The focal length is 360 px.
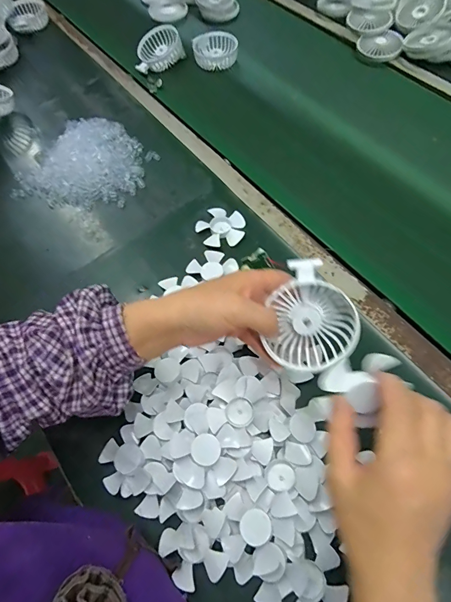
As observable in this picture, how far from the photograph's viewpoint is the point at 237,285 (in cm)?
32.7

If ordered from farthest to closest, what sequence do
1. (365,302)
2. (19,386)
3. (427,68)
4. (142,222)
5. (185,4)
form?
(185,4)
(427,68)
(142,222)
(365,302)
(19,386)

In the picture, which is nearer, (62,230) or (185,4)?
(62,230)

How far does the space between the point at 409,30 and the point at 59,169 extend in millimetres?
762

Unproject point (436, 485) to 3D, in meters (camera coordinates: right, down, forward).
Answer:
(0.133, 0.116, 0.226)

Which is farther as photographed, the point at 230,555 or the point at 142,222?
the point at 142,222

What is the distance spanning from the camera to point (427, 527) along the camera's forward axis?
227 millimetres

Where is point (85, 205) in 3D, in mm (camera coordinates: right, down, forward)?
(-232, -158, 596)

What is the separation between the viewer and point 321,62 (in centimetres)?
78.5

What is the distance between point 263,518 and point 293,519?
0.030 meters

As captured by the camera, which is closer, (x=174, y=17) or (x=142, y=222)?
(x=142, y=222)

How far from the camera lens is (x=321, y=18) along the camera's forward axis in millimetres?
844

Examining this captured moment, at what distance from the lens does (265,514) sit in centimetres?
36.1

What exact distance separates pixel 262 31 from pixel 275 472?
3.081 ft

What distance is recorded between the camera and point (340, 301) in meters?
0.356

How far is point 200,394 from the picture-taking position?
429 millimetres

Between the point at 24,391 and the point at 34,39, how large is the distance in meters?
0.935

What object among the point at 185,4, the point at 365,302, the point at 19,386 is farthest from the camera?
the point at 185,4

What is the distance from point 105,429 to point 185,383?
109mm

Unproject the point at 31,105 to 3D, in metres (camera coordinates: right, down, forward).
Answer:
(-0.404, -0.407, 0.749)

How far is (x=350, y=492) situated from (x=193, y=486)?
0.598 ft

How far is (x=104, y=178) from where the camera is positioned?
1.978 ft

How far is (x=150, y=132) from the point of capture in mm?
669
